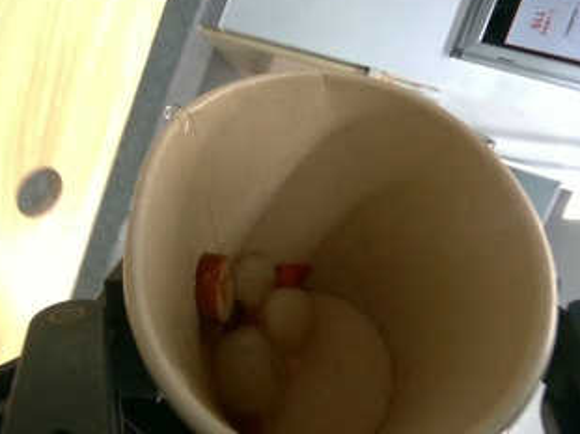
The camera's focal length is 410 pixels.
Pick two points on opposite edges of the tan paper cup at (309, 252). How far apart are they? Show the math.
Actual span ≈ 7.6 cm
Edge pixels: (125, 251), (549, 254)
Span in pixels = sqrt((549 - 125)^2 + (254 - 251)^2) = 424 px
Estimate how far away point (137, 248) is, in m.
0.070
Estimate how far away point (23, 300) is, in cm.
40.4
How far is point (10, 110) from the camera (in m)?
0.318
